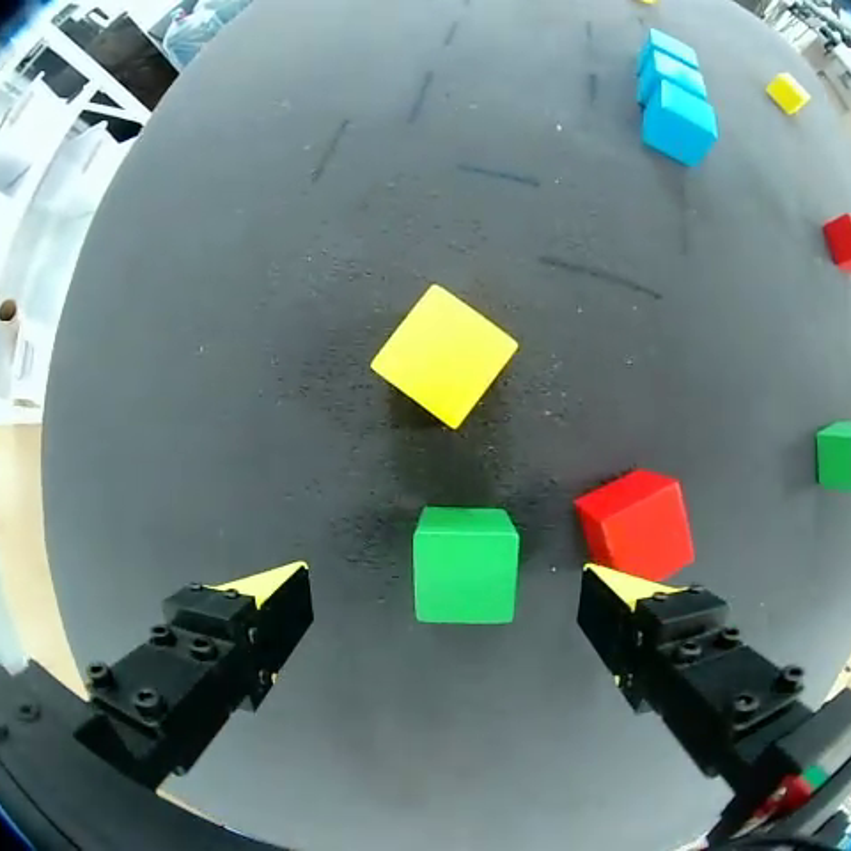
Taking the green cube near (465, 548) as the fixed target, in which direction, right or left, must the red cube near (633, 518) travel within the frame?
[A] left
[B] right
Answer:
A
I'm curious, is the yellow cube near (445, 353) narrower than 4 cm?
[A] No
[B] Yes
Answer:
B
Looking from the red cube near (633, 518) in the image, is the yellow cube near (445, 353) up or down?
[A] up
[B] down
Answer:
A
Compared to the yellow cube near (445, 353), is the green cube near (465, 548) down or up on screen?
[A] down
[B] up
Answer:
A
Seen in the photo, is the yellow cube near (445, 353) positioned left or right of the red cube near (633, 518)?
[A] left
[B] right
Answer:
A
